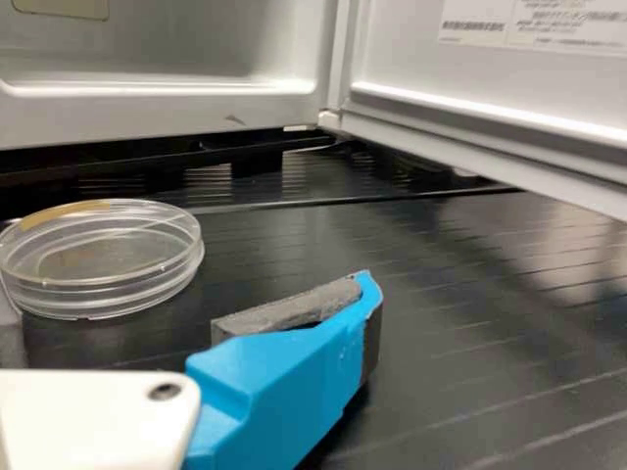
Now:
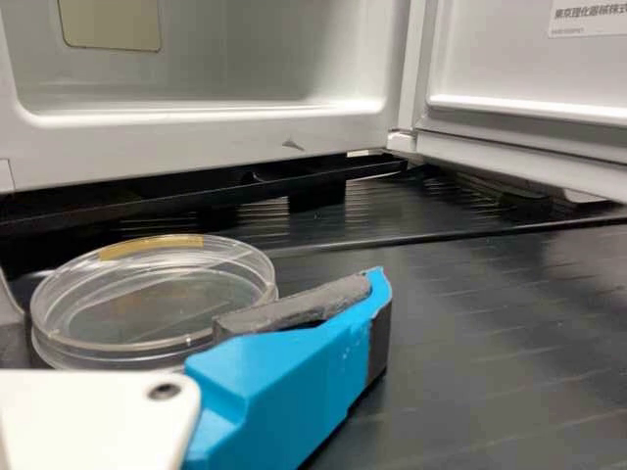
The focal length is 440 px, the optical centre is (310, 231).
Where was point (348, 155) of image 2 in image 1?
[284, 129]
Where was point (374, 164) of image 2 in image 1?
[307, 139]
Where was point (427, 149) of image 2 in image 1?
[350, 128]
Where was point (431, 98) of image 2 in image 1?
[353, 84]
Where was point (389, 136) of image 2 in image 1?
[320, 114]
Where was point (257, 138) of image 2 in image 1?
[203, 111]
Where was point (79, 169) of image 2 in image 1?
[49, 132]
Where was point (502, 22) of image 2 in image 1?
[408, 25]
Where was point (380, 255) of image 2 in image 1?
[302, 214]
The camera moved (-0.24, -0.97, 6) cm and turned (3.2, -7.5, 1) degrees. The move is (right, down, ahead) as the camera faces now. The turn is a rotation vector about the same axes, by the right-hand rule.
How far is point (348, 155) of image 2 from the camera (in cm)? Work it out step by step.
Same point in image 1: (284, 129)
Lens distortion: small
With the camera's turn undone = (284, 129) rotated by (-3.2, 7.5, -1) degrees = (340, 155)
Disparity in x = 340 - 348 = -8 px, too small to triangulate
Depth: about 37.8 cm
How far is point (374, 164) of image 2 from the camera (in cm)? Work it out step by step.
Same point in image 1: (307, 139)
Lens distortion: small
With the camera's turn undone = (307, 139) rotated by (-3.2, 7.5, -1) degrees = (363, 163)
Disparity in x = 363 - 374 = -11 px
Pixels from centre = 363 - 310 = 53 px
Depth = (focal length * move right - pixels from centre * move ahead) / disparity = (440 * (-0.24) - 53 * 6) / (-11) = (-105.6 - 318) / (-11) = -423.6 / (-11) = 38.5 cm
